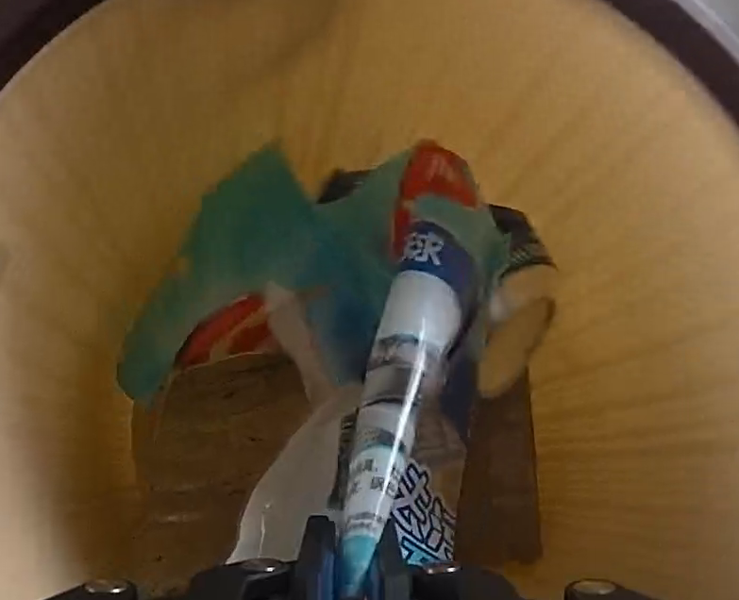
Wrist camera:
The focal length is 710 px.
How far does the spot at pixel (631, 15) lie from the point of view of this shot?
(A) 0.164m
(B) 0.083m
(C) 0.325m
(D) 0.645m
(A) 0.164m
What's the z-distance of the spot at pixel (730, 569) from the camera?
(A) 0.435m
(B) 0.709m
(C) 0.164m
(D) 0.267m
(C) 0.164m
how far between the spot at pixel (705, 205) and the spot at pixel (708, 301)
(A) 0.054m
(B) 0.108m
(C) 0.027m
(D) 0.215m
(C) 0.027m
Would the spot at pixel (682, 76) be farther from the viewpoint than the spot at pixel (609, 171)?
(A) No
(B) Yes
(A) No
depth of the spot at pixel (705, 205)
(A) 0.178m
(B) 0.120m
(A) 0.178m
If you measured straight from the spot at pixel (631, 15) to the spot at pixel (609, 171) with a ruler, what would you get?
(A) 0.006m
(B) 0.012m
(C) 0.048m
(D) 0.024m
(C) 0.048m
